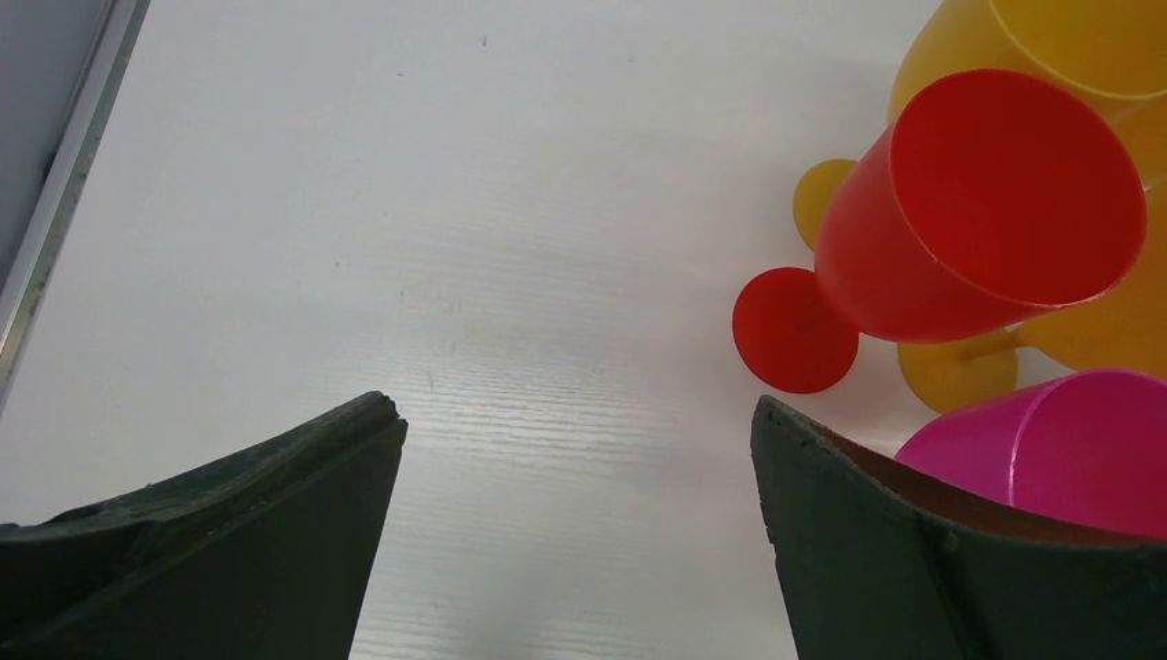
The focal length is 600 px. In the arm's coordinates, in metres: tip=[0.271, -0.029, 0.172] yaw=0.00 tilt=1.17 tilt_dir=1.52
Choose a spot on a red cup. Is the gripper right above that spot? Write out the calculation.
Red cup: pixel (983, 234)
Going straight down, the gripper lands at: (548, 457)
Offset right in the picture ~ 0.153 m
Offset up in the picture ~ 0.072 m
Picture right, in the arm's axes = (cos(yaw), sin(yaw)) = (cos(0.00), sin(0.00)) = (1.000, 0.000)
Picture up, in the arm's axes = (-sin(yaw), cos(yaw)) = (0.000, 1.000)
Move = offset right * picture right + offset up * picture up = 0.153 * (1.000, 0.000) + 0.072 * (0.000, 1.000) = (0.153, 0.072) m
New position = tip + move = (0.271, -0.029) + (0.153, 0.072) = (0.424, 0.043) m
Length of the move = sqrt(0.153**2 + 0.072**2) = 0.169 m
Lined up (within 0.02 m)? 0.169 >= 0.02, so no
